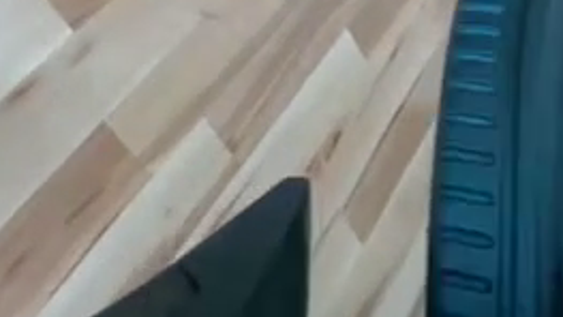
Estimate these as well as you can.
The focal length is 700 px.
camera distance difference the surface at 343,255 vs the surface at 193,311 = 46cm
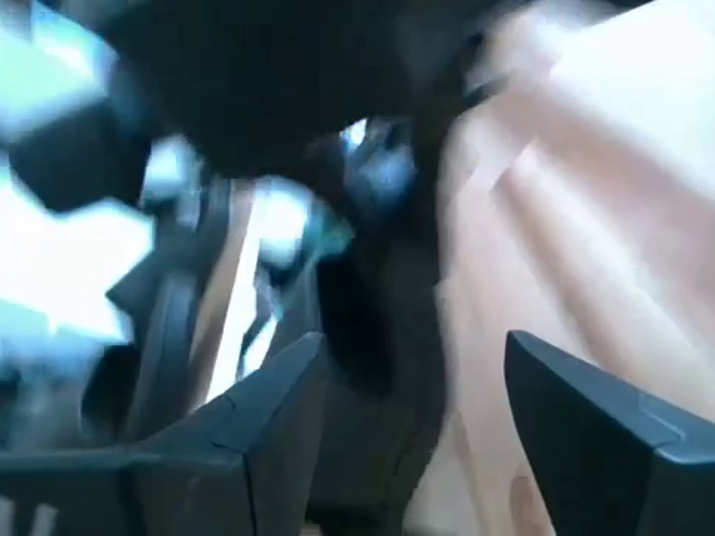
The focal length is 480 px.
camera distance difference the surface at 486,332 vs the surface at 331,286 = 12cm
